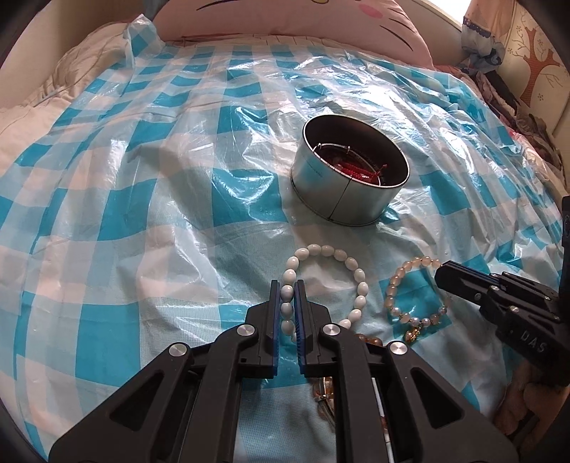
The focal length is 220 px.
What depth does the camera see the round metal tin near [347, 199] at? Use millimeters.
approximately 155 mm

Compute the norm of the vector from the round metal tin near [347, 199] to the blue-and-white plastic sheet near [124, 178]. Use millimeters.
approximately 202 mm

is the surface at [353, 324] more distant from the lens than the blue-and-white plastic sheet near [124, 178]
no

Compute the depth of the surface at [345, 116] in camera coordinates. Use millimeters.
approximately 187 mm

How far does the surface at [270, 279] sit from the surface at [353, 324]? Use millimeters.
approximately 62 mm

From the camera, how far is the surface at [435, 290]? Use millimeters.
approximately 142 mm

